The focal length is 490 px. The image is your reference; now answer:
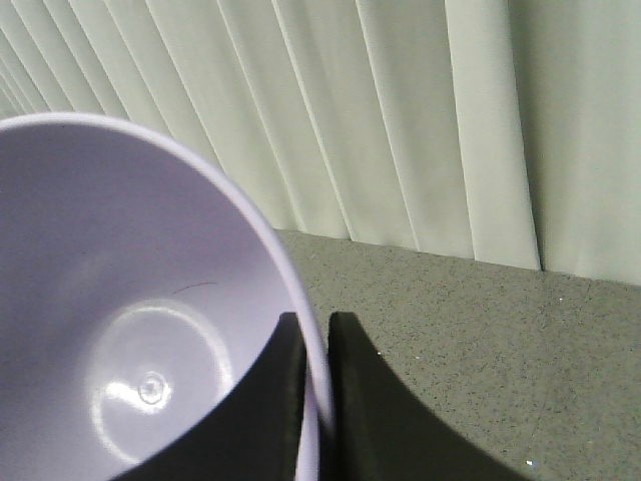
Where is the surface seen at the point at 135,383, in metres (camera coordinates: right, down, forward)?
(-0.062, 0.055, 0.172)

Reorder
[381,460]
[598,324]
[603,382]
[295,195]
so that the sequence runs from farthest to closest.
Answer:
[295,195], [598,324], [603,382], [381,460]

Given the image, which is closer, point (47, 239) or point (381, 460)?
point (381, 460)

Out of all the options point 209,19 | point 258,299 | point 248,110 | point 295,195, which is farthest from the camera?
point 295,195

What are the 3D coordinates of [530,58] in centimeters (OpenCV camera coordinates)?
(23.6, -18.1, 55.7)

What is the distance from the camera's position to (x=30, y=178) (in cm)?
14.1

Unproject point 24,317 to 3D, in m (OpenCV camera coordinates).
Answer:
(-0.095, 0.031, 0.165)

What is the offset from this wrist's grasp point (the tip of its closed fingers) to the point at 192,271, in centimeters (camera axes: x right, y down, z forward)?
(-4.2, -1.4, 4.8)

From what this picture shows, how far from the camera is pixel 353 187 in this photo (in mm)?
840

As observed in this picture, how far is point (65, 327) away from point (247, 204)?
9.8 cm

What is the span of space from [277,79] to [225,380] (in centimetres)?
65.7

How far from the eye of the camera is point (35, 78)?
1044 mm

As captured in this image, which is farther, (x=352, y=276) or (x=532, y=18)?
(x=352, y=276)

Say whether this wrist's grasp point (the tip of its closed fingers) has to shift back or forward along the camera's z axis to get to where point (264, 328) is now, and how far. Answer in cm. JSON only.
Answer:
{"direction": "forward", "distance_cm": 3.4}

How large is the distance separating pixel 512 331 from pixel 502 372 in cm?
6.2

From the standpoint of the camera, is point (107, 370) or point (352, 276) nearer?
point (107, 370)

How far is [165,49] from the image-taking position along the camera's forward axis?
33.26 inches

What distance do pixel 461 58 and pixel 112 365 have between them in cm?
52.5

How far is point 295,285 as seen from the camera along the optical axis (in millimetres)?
106

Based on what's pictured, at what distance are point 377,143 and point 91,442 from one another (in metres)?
0.634

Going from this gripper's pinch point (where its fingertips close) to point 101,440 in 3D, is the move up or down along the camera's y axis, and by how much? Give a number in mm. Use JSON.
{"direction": "down", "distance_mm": 42}

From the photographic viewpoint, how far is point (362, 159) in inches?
31.10

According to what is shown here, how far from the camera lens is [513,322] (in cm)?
62.0

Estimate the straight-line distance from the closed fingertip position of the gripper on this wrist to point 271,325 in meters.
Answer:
0.034

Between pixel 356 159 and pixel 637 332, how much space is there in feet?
1.441

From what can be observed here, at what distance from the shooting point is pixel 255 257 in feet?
0.486

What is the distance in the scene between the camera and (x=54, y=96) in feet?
3.481
